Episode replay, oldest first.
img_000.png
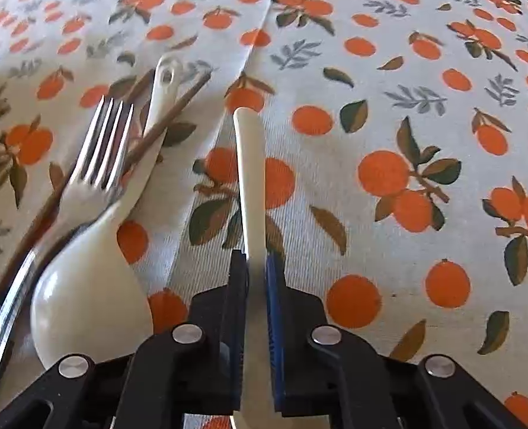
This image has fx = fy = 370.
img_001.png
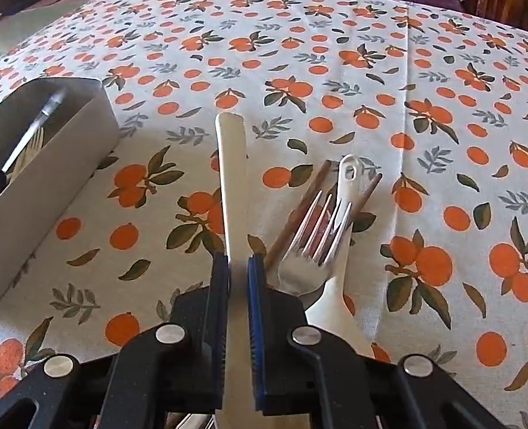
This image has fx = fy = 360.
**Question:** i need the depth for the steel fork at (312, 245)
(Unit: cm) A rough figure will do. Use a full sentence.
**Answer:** Looking through the camera, the steel fork at (312, 245) is about 22 cm away.

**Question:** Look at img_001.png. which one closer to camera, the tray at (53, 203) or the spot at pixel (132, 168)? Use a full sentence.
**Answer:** Weighing the tray at (53, 203) against the spot at pixel (132, 168) for camera distance, the nearer is the tray at (53, 203).

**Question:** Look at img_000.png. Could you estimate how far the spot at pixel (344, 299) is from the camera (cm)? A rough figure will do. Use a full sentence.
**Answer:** The distance between the lens and the spot at pixel (344, 299) is 14 cm.

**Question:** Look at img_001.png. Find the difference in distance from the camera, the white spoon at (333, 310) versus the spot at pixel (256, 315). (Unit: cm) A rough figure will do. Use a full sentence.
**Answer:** Compared with the spot at pixel (256, 315), the white spoon at (333, 310) is farther from the lens by 8 cm.

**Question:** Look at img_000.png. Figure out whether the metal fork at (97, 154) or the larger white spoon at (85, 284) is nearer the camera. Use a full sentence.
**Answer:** Of the larger white spoon at (85, 284) and the metal fork at (97, 154), the lower depth value goes to the larger white spoon.

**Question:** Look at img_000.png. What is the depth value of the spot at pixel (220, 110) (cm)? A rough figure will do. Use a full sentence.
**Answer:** The distance from the camera to the spot at pixel (220, 110) is 19 cm.

